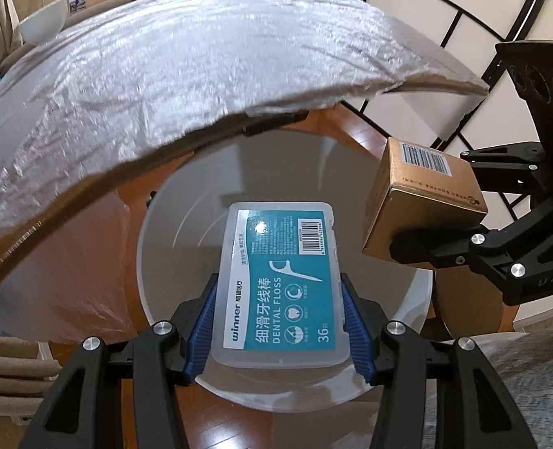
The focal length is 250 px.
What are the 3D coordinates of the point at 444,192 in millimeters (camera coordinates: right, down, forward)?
(80, -15, 100)

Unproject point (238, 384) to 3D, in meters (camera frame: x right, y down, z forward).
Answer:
(-0.026, 0.109, 0.146)

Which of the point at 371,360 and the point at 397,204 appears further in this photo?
the point at 397,204

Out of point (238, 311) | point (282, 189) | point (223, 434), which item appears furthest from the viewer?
point (223, 434)

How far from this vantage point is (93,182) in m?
0.092

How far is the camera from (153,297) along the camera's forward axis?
172mm

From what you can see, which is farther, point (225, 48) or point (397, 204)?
point (225, 48)

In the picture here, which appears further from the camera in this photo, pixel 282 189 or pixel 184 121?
pixel 282 189

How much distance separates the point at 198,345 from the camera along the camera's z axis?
0.238ft

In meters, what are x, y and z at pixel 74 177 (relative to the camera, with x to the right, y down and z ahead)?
(-0.095, -0.022, 0.088)

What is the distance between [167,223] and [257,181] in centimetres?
9.7

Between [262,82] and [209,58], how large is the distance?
49 mm

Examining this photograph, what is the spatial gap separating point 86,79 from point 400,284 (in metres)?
0.324

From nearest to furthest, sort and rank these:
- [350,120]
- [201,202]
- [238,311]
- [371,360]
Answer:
[371,360]
[238,311]
[201,202]
[350,120]

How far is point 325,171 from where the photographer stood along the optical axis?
256 millimetres

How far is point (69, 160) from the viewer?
3.59 inches

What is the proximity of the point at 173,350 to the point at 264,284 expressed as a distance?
0.139 ft

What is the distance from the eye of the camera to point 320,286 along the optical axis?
0.094 metres

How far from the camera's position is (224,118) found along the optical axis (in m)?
0.115

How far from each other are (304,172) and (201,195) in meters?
0.106

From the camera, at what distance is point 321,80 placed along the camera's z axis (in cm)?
14.1

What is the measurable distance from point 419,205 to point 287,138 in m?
0.173

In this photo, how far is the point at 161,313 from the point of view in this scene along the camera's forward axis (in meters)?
0.171
